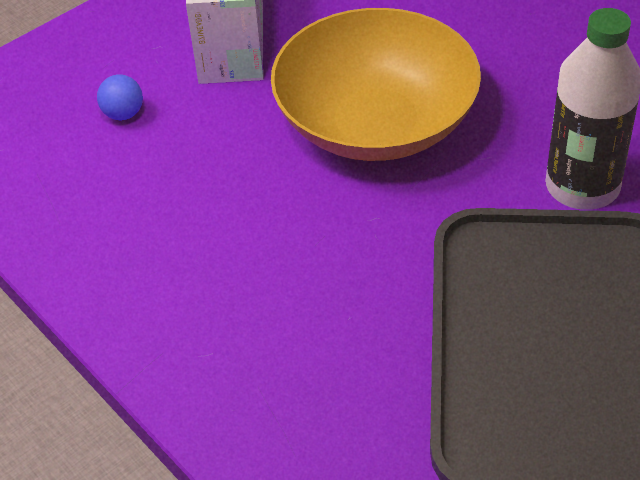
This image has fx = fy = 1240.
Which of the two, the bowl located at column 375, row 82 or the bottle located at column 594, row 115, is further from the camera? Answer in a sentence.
That would be the bowl.
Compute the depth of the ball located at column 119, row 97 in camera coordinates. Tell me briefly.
Roughly 1.066 meters from the viewpoint.
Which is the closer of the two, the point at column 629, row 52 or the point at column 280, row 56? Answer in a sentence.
The point at column 629, row 52 is the nearer one.
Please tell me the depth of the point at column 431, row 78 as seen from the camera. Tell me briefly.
Estimated at 1.091 meters.
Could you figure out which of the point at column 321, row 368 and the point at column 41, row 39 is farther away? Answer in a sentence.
I'd go with the point at column 41, row 39.
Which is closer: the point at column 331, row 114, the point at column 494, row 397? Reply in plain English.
The point at column 494, row 397, by the look of it.
